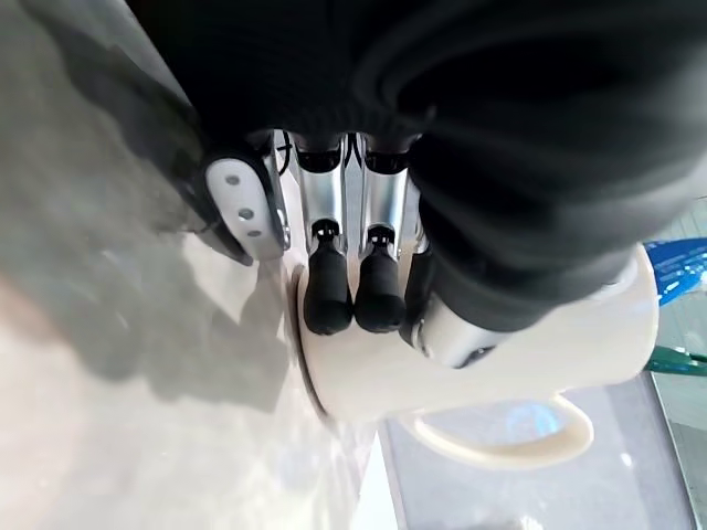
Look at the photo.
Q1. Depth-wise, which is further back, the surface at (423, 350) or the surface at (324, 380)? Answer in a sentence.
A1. The surface at (324, 380), it's more distant.

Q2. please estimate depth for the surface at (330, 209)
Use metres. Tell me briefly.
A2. Somewhere near 0.138 m.

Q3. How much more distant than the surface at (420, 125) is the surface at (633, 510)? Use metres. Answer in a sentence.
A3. My estimate is 0.348 m.

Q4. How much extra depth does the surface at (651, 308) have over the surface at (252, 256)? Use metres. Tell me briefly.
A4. 0.027 m more distance.

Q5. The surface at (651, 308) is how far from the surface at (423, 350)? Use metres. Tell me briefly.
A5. Roughly 0.095 m.

